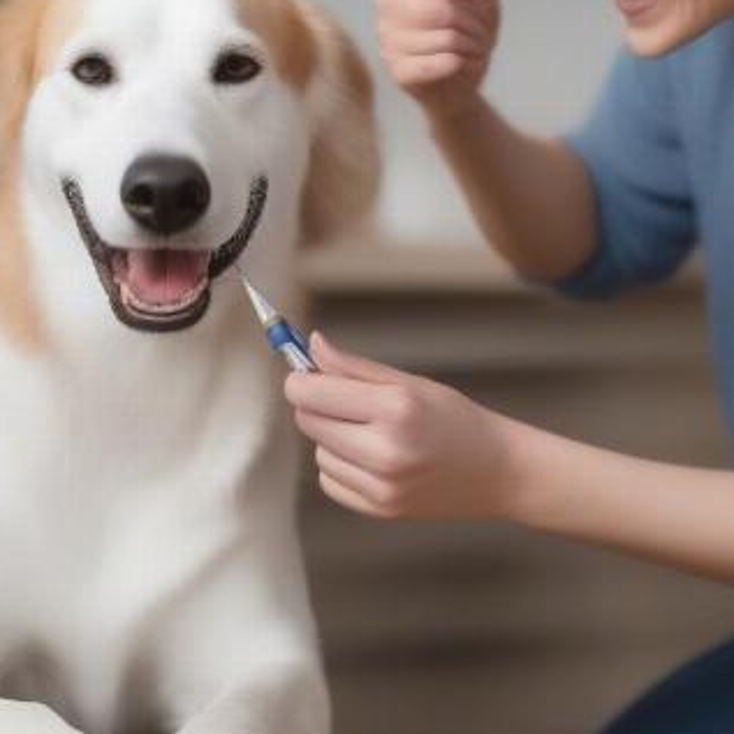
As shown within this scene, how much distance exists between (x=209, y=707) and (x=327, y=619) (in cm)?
65

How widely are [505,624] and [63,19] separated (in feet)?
2.91

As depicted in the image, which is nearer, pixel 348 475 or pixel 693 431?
pixel 348 475

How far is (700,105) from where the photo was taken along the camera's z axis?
1.29m

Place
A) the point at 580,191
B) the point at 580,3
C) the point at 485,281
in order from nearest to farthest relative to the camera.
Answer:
the point at 580,191 → the point at 485,281 → the point at 580,3

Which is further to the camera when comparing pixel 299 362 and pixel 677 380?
pixel 677 380

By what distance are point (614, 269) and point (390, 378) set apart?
0.55 meters

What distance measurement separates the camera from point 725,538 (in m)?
1.03

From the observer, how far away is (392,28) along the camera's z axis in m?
1.14

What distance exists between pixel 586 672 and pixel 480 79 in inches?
28.9

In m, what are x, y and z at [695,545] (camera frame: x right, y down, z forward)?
(0.18, 0.10, 1.03)

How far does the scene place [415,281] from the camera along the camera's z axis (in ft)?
5.31

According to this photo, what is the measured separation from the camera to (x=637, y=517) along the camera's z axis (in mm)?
1019

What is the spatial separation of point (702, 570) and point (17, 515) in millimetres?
380

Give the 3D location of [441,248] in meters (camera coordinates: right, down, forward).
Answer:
(0.07, -0.11, 1.70)

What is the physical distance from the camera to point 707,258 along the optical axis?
1.33m

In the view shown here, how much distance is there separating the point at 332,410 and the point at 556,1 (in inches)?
67.5

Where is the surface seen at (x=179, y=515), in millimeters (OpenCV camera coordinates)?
(-97, 77, 969)

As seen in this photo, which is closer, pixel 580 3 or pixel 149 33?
pixel 149 33

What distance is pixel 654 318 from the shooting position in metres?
1.79

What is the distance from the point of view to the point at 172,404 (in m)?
0.98

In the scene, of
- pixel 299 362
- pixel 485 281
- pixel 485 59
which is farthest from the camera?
pixel 485 281

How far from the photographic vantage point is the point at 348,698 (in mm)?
1576
